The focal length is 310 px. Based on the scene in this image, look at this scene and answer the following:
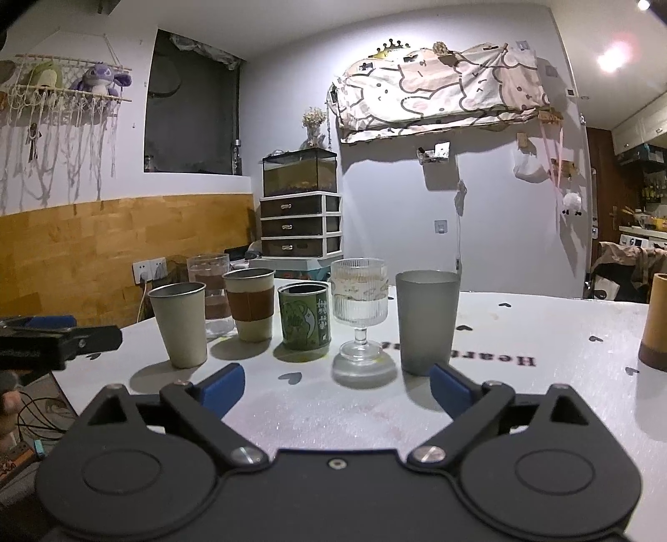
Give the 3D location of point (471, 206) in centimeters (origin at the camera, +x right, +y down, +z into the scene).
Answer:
(53.1, -34.5, 116.1)

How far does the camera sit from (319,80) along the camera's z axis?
1.320 meters

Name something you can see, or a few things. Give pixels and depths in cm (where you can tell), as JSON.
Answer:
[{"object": "frosted grey tumbler", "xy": [425, 321], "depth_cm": 32.4}, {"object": "green can-shaped cup", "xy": [305, 314], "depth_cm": 41.7}, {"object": "ribbed stemmed glass", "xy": [359, 316]}, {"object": "brown wooden cylinder", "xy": [655, 321]}, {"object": "pale steel cup", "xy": [179, 324], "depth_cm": 35.3}, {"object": "brown sleeve", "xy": [249, 304], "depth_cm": 44.0}]

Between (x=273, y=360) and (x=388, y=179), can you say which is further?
(x=388, y=179)

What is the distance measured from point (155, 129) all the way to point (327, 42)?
0.969 m

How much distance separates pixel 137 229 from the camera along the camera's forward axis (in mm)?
1045

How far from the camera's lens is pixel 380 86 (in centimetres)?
117.3

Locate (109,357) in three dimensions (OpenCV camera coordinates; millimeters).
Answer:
(-376, 108, 392)

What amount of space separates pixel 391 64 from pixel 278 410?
1454mm

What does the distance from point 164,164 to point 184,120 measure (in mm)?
278

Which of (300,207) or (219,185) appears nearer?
(300,207)

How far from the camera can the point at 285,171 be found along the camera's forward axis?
1.326 meters

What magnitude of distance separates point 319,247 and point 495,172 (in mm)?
801

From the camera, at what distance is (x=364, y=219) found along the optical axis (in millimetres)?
1397

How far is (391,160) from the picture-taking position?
1.266m

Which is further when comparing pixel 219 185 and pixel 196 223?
pixel 219 185

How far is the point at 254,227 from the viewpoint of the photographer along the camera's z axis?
168.1cm

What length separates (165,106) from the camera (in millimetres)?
1122
